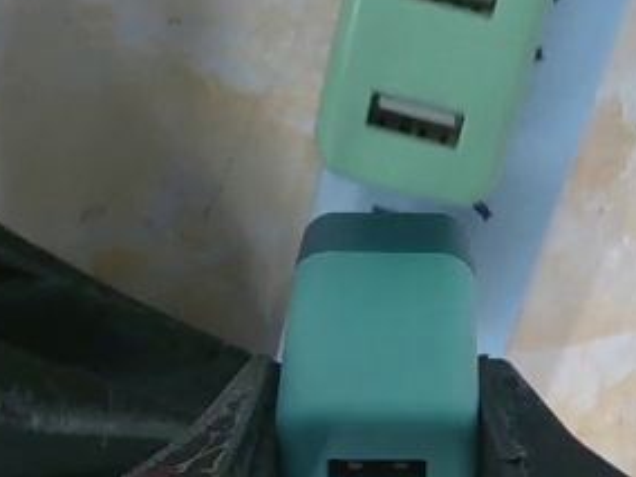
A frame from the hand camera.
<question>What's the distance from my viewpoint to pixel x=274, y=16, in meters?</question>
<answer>It's about 0.200 meters away.</answer>
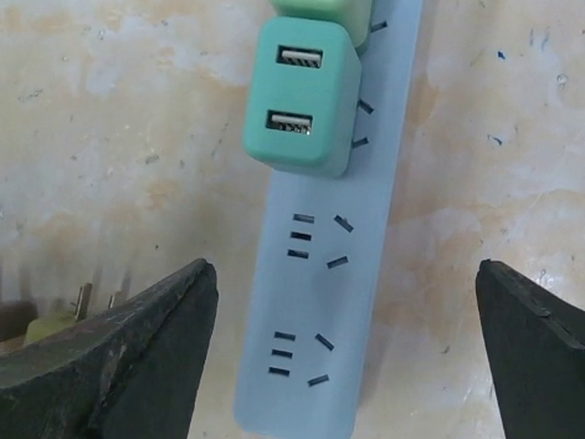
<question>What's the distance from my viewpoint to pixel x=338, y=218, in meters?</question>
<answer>It's about 0.188 meters away.</answer>
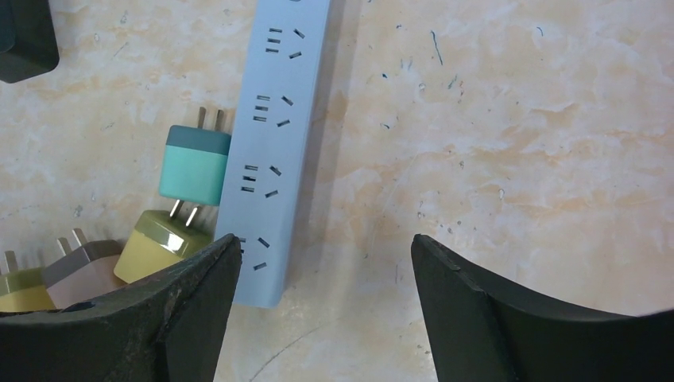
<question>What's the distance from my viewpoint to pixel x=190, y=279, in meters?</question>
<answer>It's about 0.096 meters away.</answer>
